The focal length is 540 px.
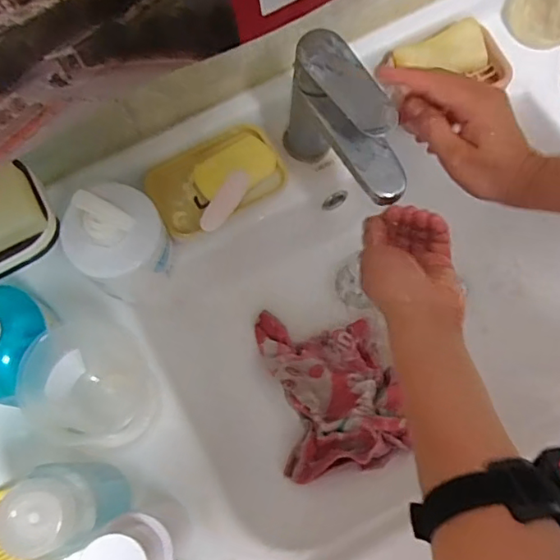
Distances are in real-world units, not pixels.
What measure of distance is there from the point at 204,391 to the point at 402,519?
8.76 inches

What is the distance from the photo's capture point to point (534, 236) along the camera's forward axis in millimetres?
643

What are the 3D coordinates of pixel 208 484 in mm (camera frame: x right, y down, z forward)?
(-64, 184, 489)

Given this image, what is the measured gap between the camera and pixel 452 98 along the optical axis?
41.8 cm

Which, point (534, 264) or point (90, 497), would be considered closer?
point (90, 497)

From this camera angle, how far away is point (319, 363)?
62.3 cm

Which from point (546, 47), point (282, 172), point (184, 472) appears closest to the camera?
point (184, 472)

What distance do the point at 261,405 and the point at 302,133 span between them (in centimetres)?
29.8

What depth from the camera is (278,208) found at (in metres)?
0.57

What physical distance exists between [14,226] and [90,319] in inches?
5.35

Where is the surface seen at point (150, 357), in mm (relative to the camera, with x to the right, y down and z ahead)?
(-124, 74, 521)

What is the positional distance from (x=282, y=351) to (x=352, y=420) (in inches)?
4.29

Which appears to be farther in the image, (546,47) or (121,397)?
(546,47)

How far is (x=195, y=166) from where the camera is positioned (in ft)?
1.77

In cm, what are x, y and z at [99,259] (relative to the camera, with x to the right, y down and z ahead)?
(-14.4, -1.7, 43.5)

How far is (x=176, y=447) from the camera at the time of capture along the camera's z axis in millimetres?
497

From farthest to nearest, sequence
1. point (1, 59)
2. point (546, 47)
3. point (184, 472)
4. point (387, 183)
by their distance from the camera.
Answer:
point (546, 47), point (184, 472), point (387, 183), point (1, 59)

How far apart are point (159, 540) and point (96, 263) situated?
0.21 m

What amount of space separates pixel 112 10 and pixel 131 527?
11.80 inches

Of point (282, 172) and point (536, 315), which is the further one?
point (536, 315)

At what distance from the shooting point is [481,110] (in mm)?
418

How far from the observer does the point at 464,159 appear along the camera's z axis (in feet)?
1.40

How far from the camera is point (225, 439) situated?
0.53 m
